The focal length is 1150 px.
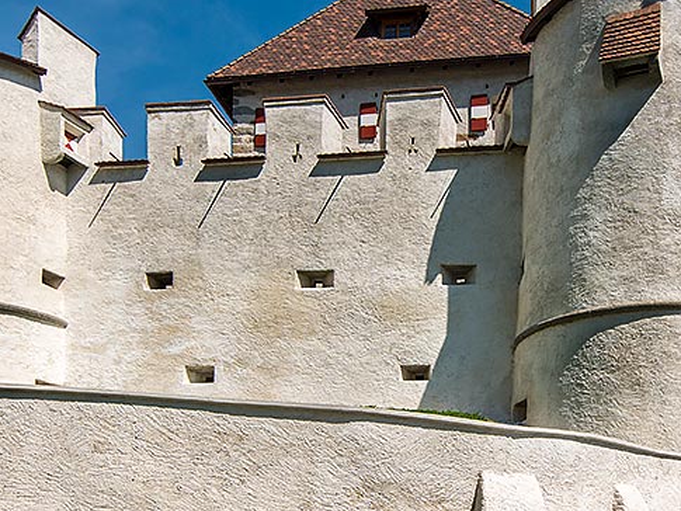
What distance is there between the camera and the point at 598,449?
15.3 meters

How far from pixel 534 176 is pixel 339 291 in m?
4.24

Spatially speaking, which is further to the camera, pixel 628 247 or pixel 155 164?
pixel 155 164

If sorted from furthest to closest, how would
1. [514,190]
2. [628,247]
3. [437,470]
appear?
1. [514,190]
2. [628,247]
3. [437,470]

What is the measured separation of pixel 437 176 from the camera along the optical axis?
21649 mm

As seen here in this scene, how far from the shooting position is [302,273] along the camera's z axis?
2197cm

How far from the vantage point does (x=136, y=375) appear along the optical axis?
22418 millimetres

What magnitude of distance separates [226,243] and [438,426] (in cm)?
888

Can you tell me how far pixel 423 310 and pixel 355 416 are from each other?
6537mm

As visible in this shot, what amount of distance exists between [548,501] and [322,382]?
7425mm

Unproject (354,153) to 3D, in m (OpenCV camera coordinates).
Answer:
(0.28, -1.94, 22.04)

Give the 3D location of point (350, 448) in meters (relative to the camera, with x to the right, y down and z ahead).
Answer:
(0.13, 2.47, 14.77)

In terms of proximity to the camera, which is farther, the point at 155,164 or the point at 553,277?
the point at 155,164

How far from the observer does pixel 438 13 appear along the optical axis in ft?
89.9

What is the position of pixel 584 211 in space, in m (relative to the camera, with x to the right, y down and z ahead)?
(3.99, -0.72, 18.62)

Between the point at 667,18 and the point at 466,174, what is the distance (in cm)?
481

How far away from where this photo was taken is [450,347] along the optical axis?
2088 cm

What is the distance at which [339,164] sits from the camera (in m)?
22.2

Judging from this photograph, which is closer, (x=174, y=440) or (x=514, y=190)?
(x=174, y=440)

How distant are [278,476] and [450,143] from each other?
9.28m

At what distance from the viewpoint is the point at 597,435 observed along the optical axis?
1533 centimetres

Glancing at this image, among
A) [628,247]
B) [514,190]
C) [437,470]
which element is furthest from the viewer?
[514,190]

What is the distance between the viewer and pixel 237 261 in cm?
2230
